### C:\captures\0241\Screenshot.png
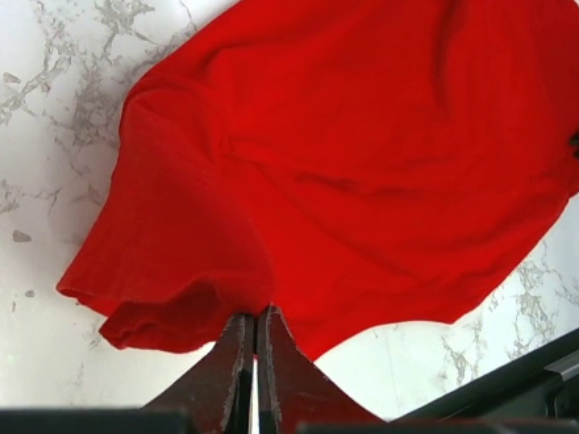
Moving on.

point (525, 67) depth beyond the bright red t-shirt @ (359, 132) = 7.3 cm
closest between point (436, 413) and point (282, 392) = Point (282, 392)
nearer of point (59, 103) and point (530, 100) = Point (59, 103)
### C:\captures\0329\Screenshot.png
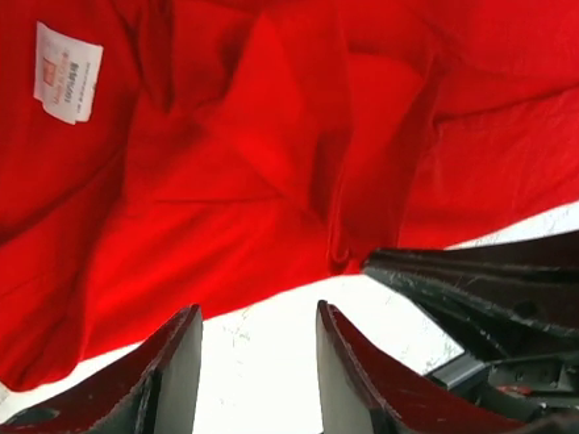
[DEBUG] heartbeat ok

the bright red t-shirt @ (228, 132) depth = 21.3 cm
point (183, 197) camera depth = 22.1 cm
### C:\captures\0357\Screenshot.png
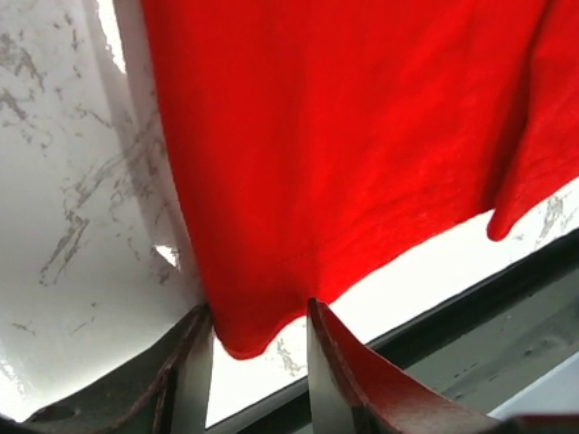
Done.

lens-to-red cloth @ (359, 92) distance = 13.3 cm
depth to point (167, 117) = 10.8 cm
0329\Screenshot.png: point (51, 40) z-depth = 16.2 cm
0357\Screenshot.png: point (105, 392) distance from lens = 8.1 cm
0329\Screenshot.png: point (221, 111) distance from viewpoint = 20.5 cm
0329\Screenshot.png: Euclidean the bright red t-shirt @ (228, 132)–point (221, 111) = 1.0 cm
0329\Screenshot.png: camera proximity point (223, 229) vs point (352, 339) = Point (352, 339)
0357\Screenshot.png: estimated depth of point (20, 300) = 11.2 cm
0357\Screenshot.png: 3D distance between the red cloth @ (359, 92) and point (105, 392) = 9.3 cm
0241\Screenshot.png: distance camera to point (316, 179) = 37.4 cm
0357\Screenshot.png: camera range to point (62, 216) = 10.8 cm
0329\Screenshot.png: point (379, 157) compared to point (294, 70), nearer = Point (294, 70)
